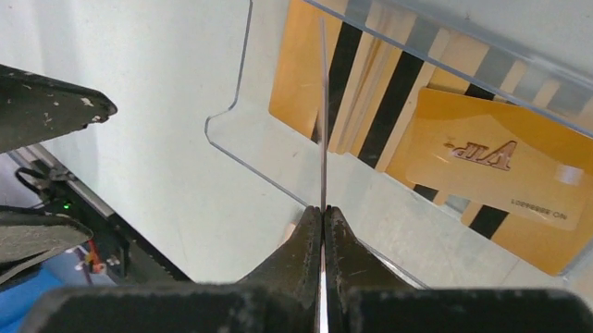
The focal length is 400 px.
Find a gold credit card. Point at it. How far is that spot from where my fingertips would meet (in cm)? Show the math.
Where the fingertips would meet: pixel (323, 214), depth ≈ 14.9 cm
Gold credit card: pixel (492, 153), depth ≈ 19.3 cm
Ahead = object depth - fingertip depth = 19.3 - 14.9 = 4.4 cm
Right of the fingertips ≈ 8.2 cm
Down from the fingertips ≈ -2.5 cm
Total distance = sqrt(ahead^2 + right^2 + down^2) = sqrt(4.4^2 + 8.2^2 + (-2.5)^2) = 9.6 cm
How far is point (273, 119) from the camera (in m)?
0.272
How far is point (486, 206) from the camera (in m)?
0.206
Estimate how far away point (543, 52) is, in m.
0.170
